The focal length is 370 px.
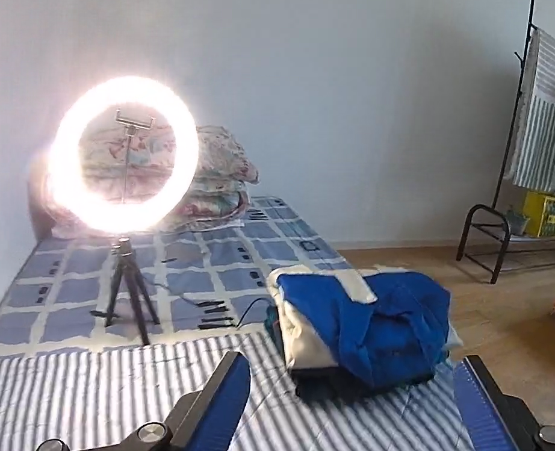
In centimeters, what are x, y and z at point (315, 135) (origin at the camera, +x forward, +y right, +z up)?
(172.3, 16.9, 43.2)

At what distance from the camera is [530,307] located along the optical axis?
1489 millimetres

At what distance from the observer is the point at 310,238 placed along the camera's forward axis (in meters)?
1.30

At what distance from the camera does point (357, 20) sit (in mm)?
1573

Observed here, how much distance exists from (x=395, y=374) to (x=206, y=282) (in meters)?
0.54

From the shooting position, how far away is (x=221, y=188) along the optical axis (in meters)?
1.24

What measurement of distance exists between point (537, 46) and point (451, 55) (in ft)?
1.79

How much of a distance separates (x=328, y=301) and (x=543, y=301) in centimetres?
164.5

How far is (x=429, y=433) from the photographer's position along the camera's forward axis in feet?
1.54

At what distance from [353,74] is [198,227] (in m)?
1.04

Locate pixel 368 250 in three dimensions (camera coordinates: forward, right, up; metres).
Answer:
(2.025, 0.507, -0.139)

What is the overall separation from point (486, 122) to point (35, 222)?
2.33m

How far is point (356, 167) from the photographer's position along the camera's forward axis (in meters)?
1.84

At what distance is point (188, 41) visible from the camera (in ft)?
4.63

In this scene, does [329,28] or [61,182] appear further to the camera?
[329,28]

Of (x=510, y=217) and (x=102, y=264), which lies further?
(x=510, y=217)

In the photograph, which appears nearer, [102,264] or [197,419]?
[197,419]

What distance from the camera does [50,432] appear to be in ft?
1.35

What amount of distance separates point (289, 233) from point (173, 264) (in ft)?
1.53

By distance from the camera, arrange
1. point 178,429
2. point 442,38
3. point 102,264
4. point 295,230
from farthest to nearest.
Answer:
1. point 442,38
2. point 295,230
3. point 102,264
4. point 178,429

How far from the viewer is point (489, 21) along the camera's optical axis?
1.70 m

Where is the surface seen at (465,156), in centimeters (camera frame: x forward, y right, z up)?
(198.1, 110.2, 44.1)

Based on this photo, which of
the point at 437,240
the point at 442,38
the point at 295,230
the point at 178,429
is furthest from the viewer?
the point at 437,240
